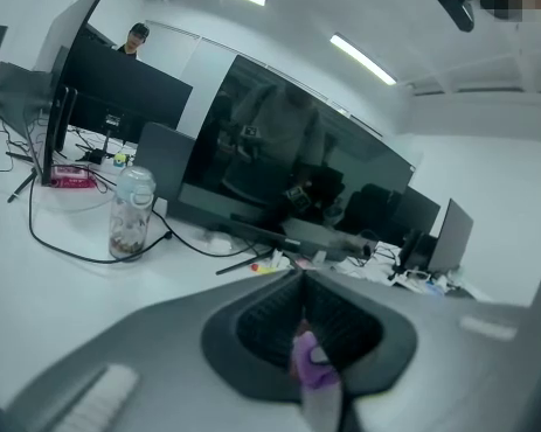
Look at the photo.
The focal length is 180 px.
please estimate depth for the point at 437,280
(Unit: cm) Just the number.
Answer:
61.0
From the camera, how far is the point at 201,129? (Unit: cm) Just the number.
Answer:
33.3
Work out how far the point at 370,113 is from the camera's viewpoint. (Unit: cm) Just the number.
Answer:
268.4
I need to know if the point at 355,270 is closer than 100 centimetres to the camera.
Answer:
yep
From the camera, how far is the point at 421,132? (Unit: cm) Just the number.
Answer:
236.1
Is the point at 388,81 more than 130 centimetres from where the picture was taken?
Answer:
yep
